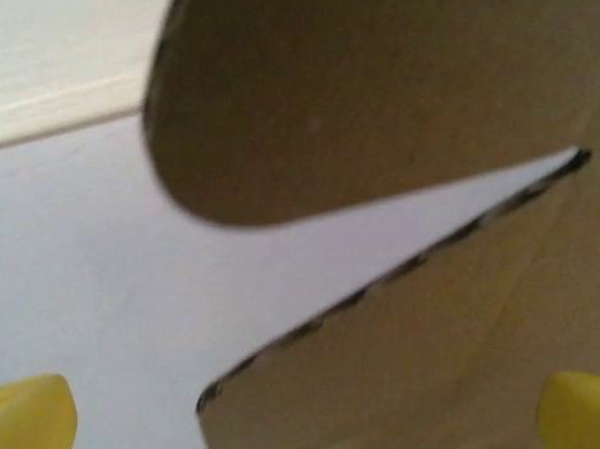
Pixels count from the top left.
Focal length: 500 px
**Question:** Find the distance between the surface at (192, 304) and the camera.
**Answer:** approximately 27.7 centimeters

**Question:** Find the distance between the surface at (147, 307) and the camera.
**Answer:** approximately 27.4 centimeters

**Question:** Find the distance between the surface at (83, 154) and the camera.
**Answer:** approximately 34.8 centimeters

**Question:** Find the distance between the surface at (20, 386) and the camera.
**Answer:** approximately 8.5 centimeters

